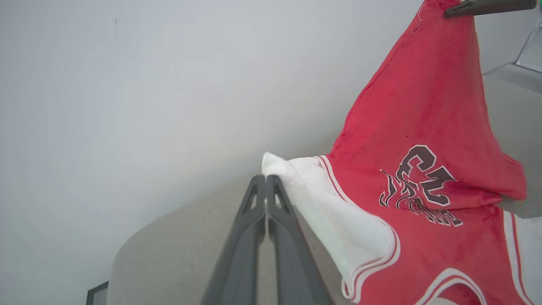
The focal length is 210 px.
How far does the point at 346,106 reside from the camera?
0.638 meters

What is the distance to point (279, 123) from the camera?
0.593m

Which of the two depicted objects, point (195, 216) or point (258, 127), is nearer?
point (195, 216)

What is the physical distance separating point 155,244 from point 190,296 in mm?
132

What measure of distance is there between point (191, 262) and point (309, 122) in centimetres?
45.9

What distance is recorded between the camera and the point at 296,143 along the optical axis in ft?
2.164

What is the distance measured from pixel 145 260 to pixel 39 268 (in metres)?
0.488

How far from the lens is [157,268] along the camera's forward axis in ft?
1.201

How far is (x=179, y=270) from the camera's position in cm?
35.4

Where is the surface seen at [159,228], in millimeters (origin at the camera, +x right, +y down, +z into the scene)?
(-225, 154, 426)

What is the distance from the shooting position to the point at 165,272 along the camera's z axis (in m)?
0.358

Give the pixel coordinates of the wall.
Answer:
[122,83]

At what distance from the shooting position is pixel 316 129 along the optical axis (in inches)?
25.97

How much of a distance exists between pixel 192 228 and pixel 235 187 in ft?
0.377

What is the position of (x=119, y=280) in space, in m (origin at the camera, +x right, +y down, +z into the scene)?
(-0.270, 0.229, 0.368)

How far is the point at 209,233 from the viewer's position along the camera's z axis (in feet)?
1.286
